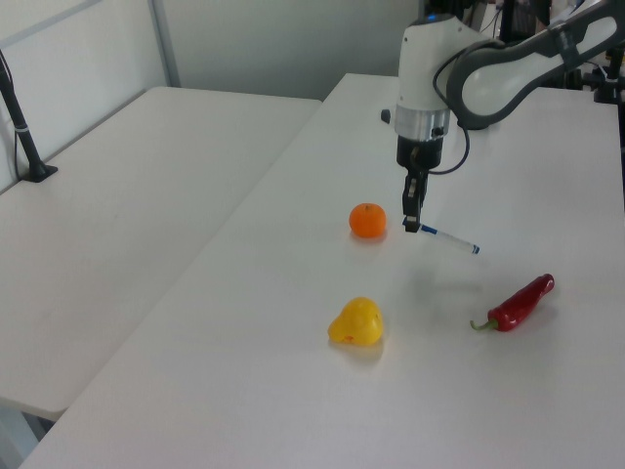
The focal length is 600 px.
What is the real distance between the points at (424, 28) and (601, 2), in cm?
23.4
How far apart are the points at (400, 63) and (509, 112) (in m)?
0.192
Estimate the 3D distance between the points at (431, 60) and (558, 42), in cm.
18.1
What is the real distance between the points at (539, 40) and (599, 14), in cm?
7.6
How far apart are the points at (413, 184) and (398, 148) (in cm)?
6.5
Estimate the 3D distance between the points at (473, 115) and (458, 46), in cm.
13.0
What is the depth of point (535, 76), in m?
0.798
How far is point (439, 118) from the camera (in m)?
0.934
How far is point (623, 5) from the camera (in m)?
0.757
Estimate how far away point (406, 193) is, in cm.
97.6
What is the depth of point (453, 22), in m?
0.877
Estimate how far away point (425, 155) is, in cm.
96.6
